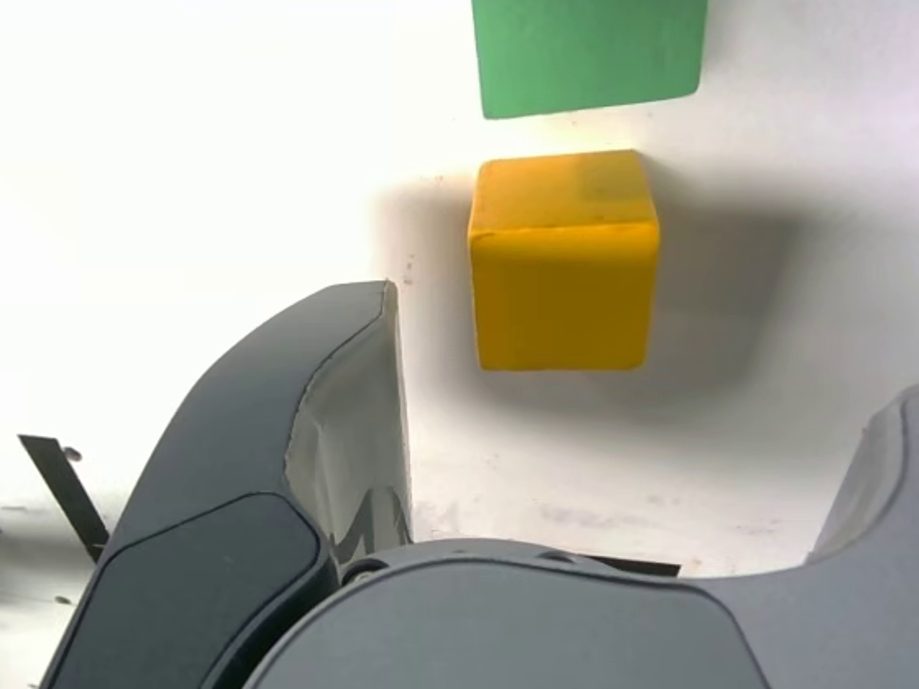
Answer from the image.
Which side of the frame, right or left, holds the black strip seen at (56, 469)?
Left
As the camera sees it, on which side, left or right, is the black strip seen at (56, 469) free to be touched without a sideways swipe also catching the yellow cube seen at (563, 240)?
Left
